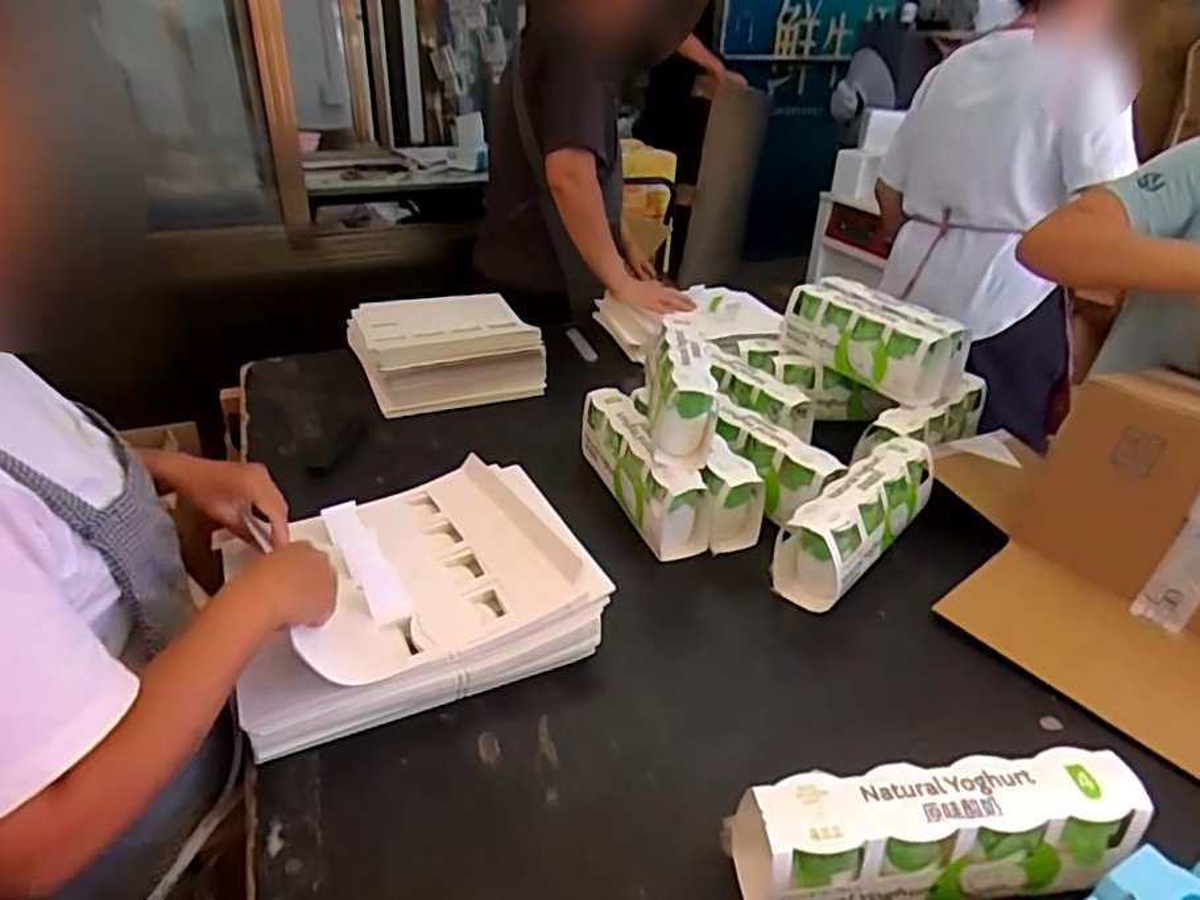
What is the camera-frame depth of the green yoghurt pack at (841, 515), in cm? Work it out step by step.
Opposite edges: (924, 443), (779, 596)
Actual size across the line of sight ≈ 24.6 cm
Size in the image = √((924 − 779)² + (596 − 443)²) = 211 px
Focal length ≈ 740 px
Distance = focal length × actual size / size in the image = 740 × 24.6 / 211 = 86.3 cm
